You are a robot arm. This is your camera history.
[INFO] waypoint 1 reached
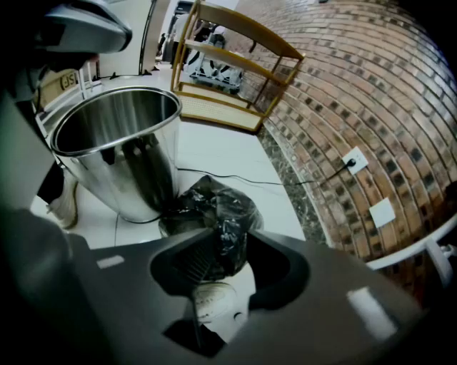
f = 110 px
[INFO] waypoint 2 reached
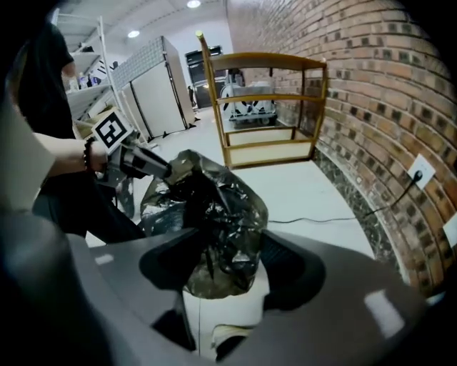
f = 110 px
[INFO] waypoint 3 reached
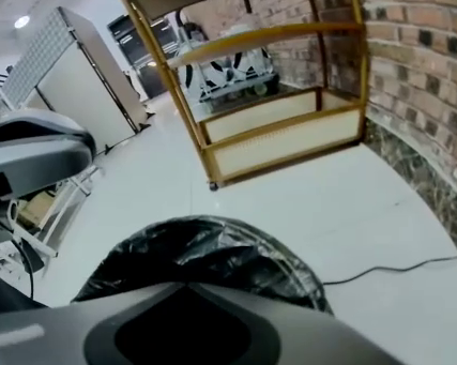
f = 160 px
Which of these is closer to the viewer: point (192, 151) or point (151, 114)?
Should be point (192, 151).
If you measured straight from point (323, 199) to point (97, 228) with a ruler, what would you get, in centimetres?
Roughly 102.0 centimeters.
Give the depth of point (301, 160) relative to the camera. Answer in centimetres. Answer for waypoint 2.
The depth is 75.4 centimeters.
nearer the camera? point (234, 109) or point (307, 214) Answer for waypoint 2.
Point (307, 214).
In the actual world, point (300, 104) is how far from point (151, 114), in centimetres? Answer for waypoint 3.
Estimated: 235.3 centimeters.
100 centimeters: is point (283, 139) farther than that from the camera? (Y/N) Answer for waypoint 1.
N
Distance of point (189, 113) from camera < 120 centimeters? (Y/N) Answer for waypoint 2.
N
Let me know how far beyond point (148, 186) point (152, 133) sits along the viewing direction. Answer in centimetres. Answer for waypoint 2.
Something like 113.8 centimeters.
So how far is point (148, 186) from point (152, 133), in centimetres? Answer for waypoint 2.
I get 182.8 centimeters.
